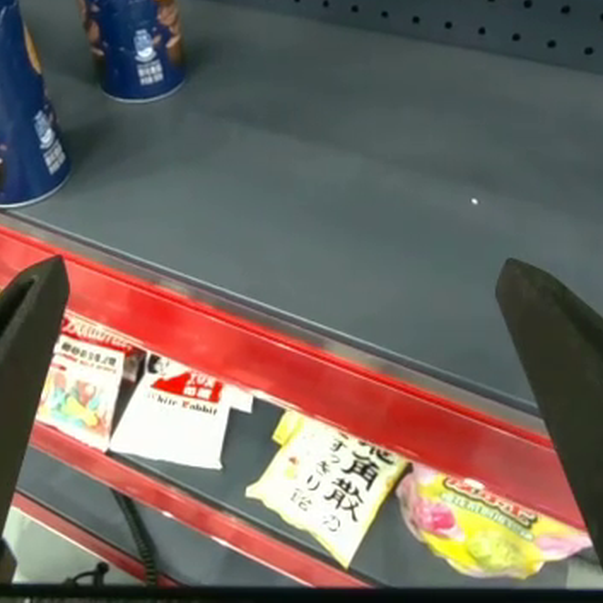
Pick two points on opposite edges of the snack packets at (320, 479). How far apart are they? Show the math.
Real span ≈ 12.6 cm
Opposite edges: (275, 453), (377, 513)
Span in pixels = √((377 − 275)² + (513 − 453)²) = 118 px
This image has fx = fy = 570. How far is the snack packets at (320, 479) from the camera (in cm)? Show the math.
Distance from the camera = focal length × real span ÷ span in pixels = 570 × 12.6 ÷ 118 = 60.9 cm
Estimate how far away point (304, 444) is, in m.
0.647
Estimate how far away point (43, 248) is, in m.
0.325
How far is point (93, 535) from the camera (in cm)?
101.0
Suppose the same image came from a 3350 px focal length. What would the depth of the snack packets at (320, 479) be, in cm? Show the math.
Distance from the camera = focal length × real span ÷ span in pixels = 3350 × 12.6 ÷ 118 = 357.7 cm
